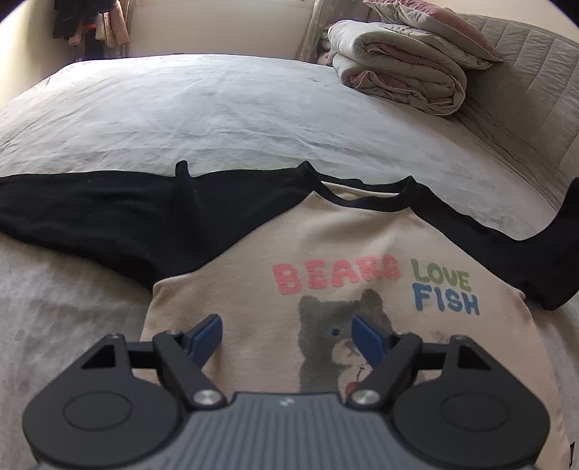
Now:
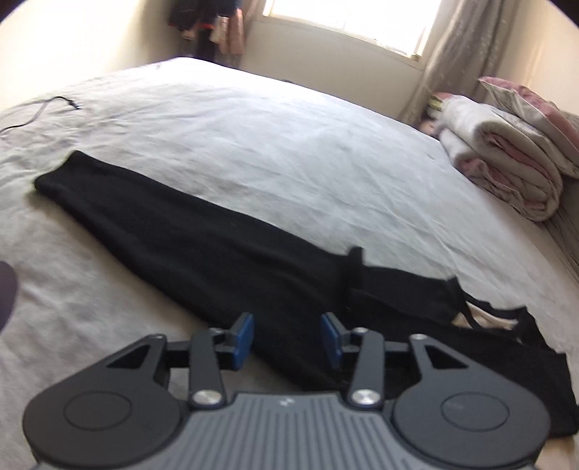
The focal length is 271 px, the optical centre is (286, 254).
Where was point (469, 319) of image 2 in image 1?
[329, 197]
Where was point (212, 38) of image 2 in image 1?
[97, 36]
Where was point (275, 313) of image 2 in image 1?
[111, 229]
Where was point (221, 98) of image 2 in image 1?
[100, 89]
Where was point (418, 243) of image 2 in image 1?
[272, 147]
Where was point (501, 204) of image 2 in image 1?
[399, 106]
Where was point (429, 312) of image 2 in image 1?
[270, 196]
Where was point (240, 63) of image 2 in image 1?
[129, 51]
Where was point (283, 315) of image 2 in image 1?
[118, 229]
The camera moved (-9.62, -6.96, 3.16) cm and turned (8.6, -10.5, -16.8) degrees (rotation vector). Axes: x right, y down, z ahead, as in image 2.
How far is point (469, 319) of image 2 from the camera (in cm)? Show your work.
Match in image 1: (329, 197)
Lens distortion: too large to triangulate
Estimated depth ≈ 23.9 cm
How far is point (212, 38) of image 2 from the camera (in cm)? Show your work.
Match in image 1: (97, 36)
Lens distortion: too large to triangulate
Estimated depth ≈ 163.4 cm
